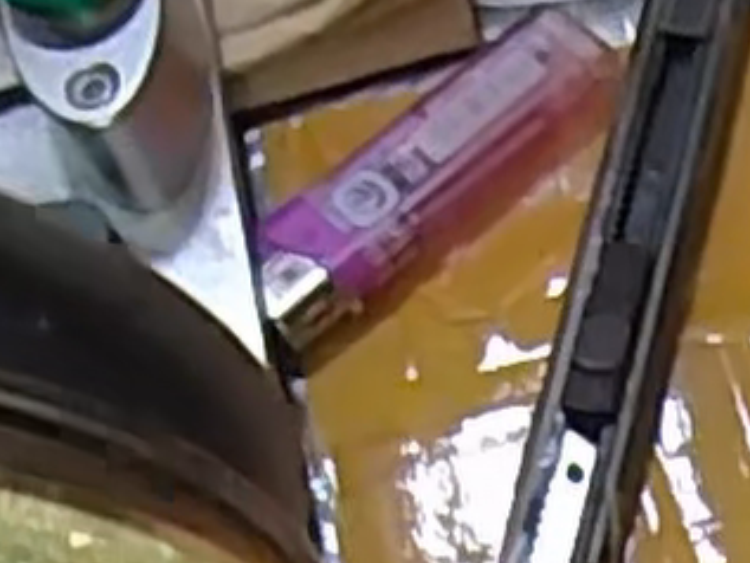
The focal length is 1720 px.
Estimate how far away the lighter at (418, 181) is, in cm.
30.1
